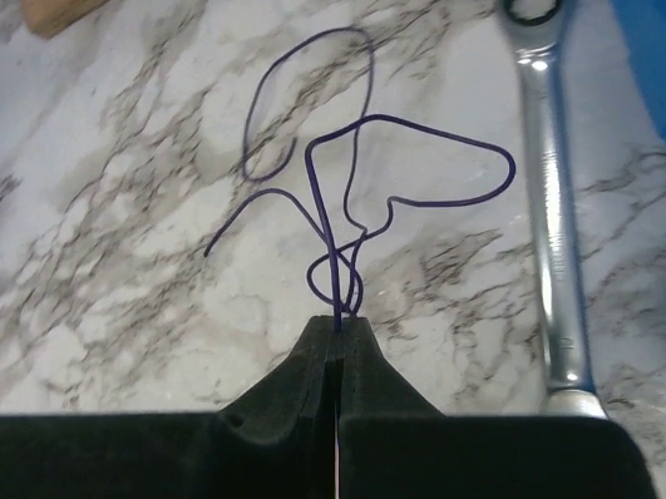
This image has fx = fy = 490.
the surface at (3, 80) further than 20 cm from cam
yes
How far is it from the surface at (549, 306) over to the surface at (498, 194)? (Unit: centimetres) Reply in plain English.
Looks like 5.6 cm.
How much further from the lens than the surface at (549, 306) is the surface at (33, 182)? (Unit: centimetres) Reply in plain English.
My estimate is 12.4 cm.
Less than 10 cm from the camera: is that where the surface at (498, 194) is?
no
Distance of the surface at (3, 80) relative to the surface at (33, 182)? (Unit: centimetres) Reply in plain English.
My estimate is 7.9 cm.
Which is the far one, the surface at (417, 296) or the surface at (162, 393)? Reply in plain English.
The surface at (162, 393) is further.
What distance is the surface at (42, 83) from the camera at? (Unit: centimetres) Reply in plain English.
That's 33.7 cm.
